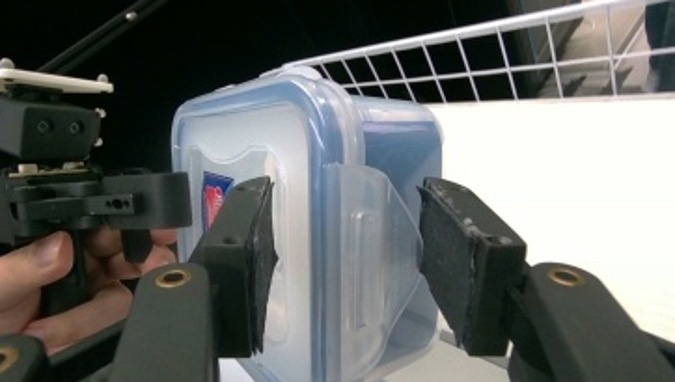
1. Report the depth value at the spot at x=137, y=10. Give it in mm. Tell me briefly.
About 996 millimeters.
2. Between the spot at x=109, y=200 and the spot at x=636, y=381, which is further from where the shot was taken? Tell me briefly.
The farther one is the spot at x=109, y=200.
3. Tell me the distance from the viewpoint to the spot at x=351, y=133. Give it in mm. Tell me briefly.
Depth: 90 millimeters.
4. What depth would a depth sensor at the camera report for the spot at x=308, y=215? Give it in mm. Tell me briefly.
I'd estimate 94 millimeters.
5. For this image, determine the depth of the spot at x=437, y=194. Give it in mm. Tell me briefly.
About 96 millimeters.
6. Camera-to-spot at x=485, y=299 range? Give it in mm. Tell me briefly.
Somewhere near 76 millimeters.
